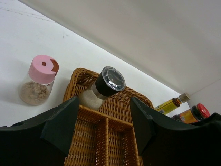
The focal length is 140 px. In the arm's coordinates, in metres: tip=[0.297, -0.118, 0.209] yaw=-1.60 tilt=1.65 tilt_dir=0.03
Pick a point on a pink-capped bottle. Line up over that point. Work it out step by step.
Pink-capped bottle: at (40, 80)
Where the gripper would land: (48, 151)
Error right in the image ~ -0.070 m
Error up in the image ~ 0.086 m
Image right, in the arm's axes = (cos(yaw), sin(yaw)) = (cos(-1.60), sin(-1.60)) = (-0.029, -1.000)
Image up, in the arm's axes = (-sin(yaw), cos(yaw)) = (1.000, -0.029)
Move = error right * image right + error up * image up = -0.070 * (-0.029, -1.000) + 0.086 * (1.000, -0.029) = (0.088, 0.068) m
Goal = tip + move = (0.297, -0.118) + (0.088, 0.068) = (0.385, -0.050) m
Distance to move = sqrt(0.088**2 + 0.068**2) = 0.111 m
Lined up to begin with (within 0.02 m)? 0.111 >= 0.02, so no
